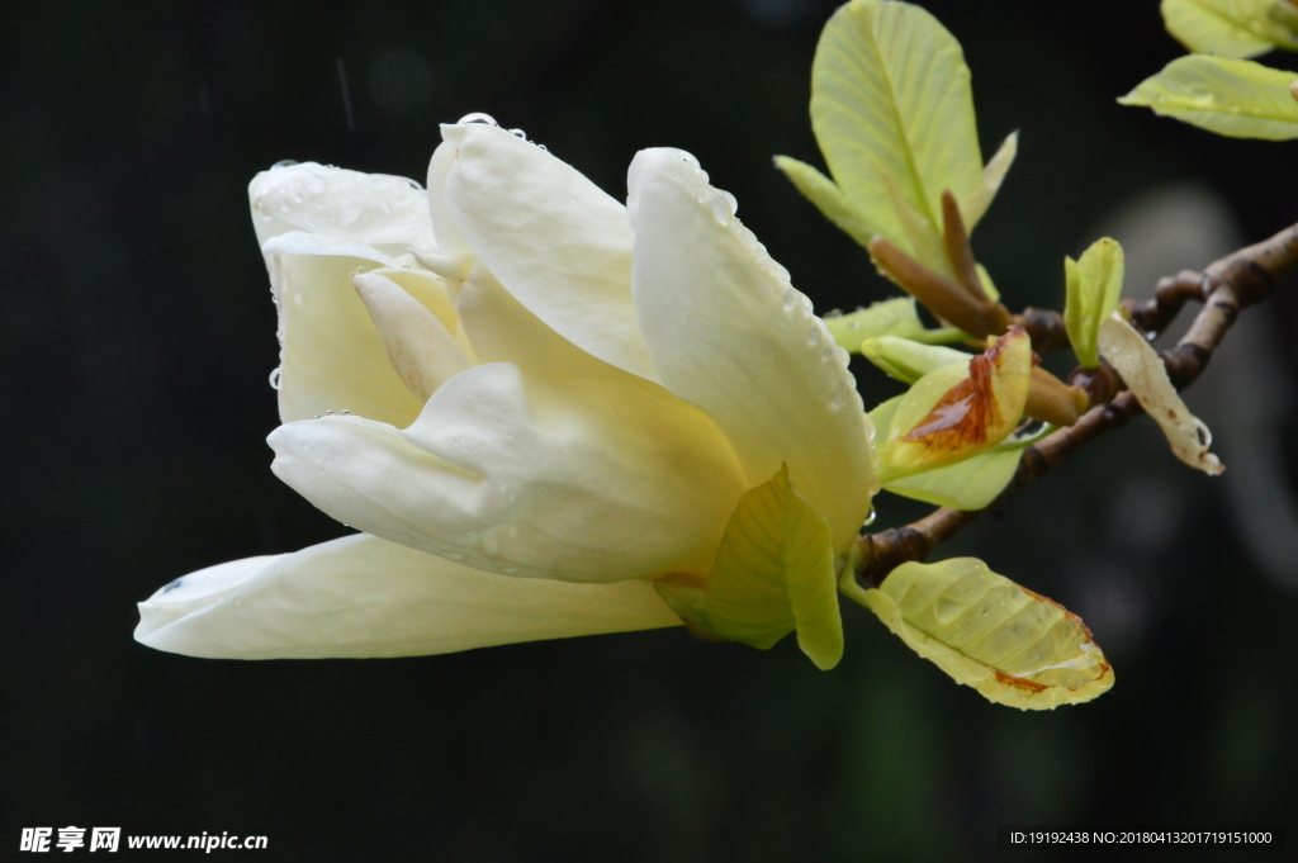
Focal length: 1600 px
Length of the magnolia flower seen at [525, 408] (longest side) (centimetres)? Roughly is fine. Say it as you would aloud. nine centimetres
Please estimate the real-world length of the green leaf seen at [990, 632], taking its longest visible dimension. Answer in centimetres. Roughly is fine. Say it as you would aloud. four centimetres
Is it the curved white petal seen at [377, 605] or the brown bud sheath seen at [938, 292] that's farther from the camera? the brown bud sheath
From end to end, how long is the brown bud sheath seen at [938, 292] (centimetres)? Roughly is fine. Say it as you would aloud. three centimetres
please estimate depth for the magnolia flower seen at [525, 408]
Answer in centimetres. Roughly is fine. Say it as you would aloud. nineteen centimetres
What's the camera depth reading for the green leaf seen at [990, 632] (centimetres)? Roughly is fine. Say it as you would aloud. twenty-one centimetres
